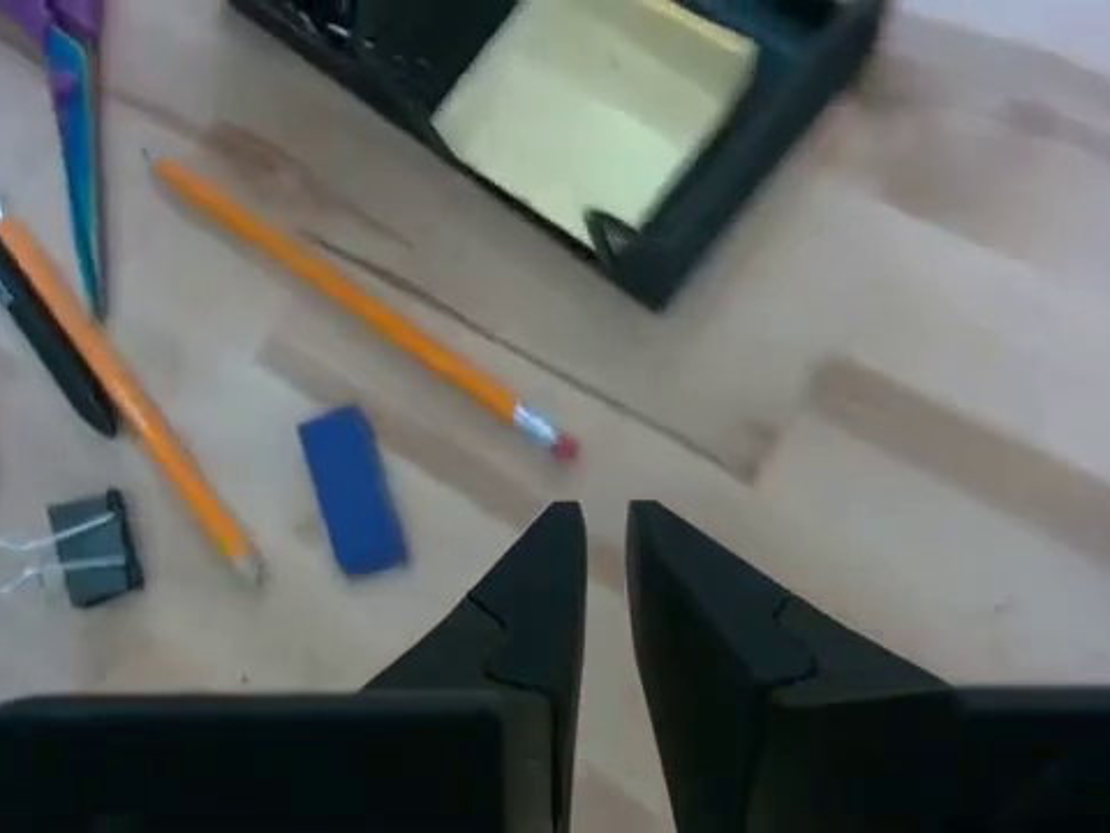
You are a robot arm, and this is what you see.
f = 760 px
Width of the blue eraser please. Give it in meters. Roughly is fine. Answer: 0.02
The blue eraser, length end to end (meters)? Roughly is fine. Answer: 0.05
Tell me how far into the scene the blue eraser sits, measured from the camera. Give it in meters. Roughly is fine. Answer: 0.22
